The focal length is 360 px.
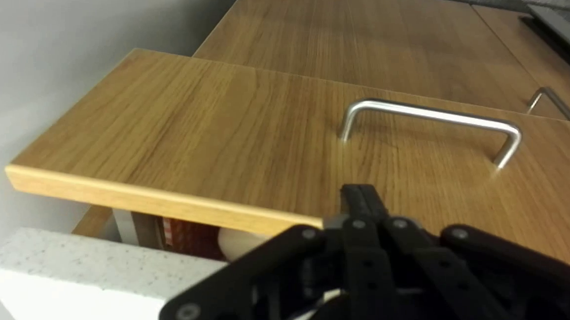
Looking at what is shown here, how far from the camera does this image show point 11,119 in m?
0.29

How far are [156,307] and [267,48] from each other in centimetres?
37.3

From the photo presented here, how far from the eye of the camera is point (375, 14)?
632mm

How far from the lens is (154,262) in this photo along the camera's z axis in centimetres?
19.9

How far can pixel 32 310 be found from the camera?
0.681 ft

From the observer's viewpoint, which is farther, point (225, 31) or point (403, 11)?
point (403, 11)

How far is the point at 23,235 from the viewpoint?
0.671 feet

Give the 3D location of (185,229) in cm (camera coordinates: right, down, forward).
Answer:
(-7.1, 4.9, 25.7)

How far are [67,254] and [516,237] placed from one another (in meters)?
0.24

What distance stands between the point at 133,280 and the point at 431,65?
451 millimetres

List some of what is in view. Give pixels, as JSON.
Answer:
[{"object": "metal handle", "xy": [432, 116]}]

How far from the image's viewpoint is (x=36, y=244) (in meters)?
0.20

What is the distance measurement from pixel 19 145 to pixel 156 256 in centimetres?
19.0

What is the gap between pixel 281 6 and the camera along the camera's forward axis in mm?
613

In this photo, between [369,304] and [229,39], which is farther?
[229,39]

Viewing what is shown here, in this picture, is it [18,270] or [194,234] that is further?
[194,234]

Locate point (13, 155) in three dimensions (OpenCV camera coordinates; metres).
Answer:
(-0.222, -0.003, 0.298)

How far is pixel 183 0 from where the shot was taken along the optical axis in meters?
0.59
